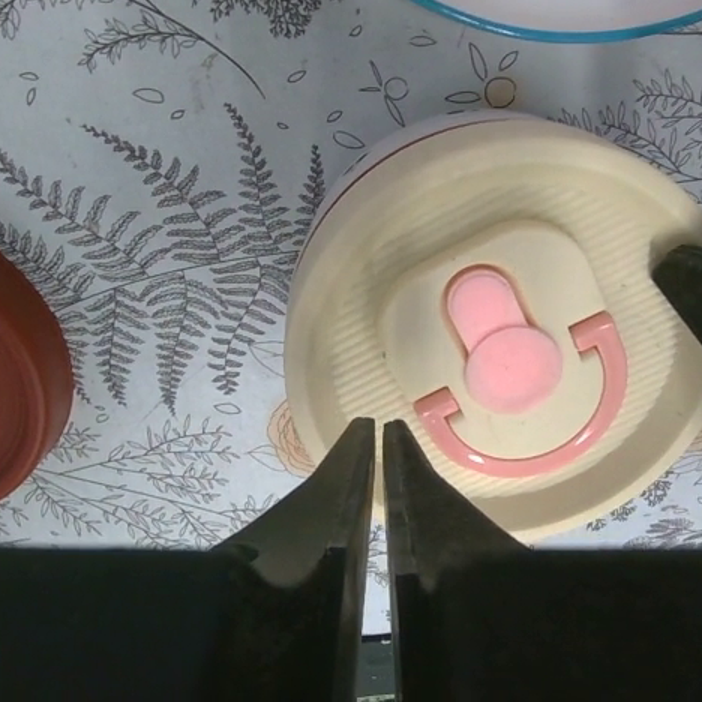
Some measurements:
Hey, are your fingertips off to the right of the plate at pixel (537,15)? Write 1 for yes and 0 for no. 0
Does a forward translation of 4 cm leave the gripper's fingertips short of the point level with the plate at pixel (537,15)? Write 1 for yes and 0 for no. 1
